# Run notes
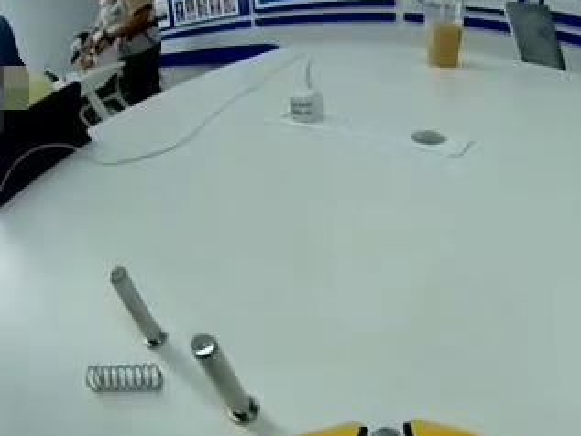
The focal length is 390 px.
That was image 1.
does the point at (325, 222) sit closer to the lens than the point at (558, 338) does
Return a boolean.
False

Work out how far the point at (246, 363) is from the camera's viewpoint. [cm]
20.7

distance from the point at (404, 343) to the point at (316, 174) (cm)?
21.6

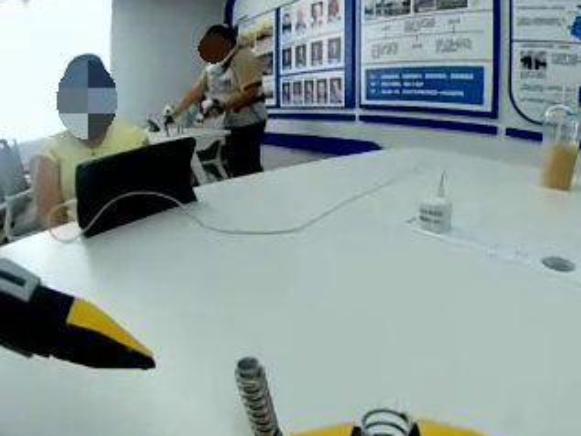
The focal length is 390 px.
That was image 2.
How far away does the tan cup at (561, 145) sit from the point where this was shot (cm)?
60.5

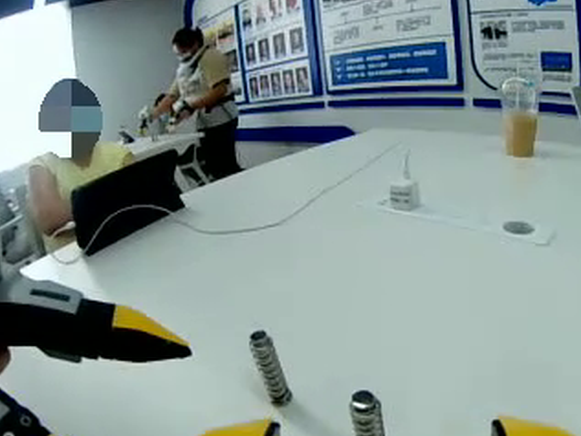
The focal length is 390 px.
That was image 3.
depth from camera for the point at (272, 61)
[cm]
340.9

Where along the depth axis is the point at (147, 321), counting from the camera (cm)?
20.3

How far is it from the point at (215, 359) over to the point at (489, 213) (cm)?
39.4

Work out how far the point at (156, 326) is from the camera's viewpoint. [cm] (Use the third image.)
20.4

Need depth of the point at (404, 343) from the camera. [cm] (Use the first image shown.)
19.7

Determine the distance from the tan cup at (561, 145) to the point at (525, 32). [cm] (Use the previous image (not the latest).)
160.8

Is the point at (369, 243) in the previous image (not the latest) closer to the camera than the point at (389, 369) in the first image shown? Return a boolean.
False

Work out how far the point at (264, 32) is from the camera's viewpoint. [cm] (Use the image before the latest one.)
385.2

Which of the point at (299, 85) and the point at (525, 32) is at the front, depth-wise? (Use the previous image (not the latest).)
point at (525, 32)

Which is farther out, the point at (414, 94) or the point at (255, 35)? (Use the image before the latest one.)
point at (255, 35)

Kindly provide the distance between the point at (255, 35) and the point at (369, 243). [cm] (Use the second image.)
416.8

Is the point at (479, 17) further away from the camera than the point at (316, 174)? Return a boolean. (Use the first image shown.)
True

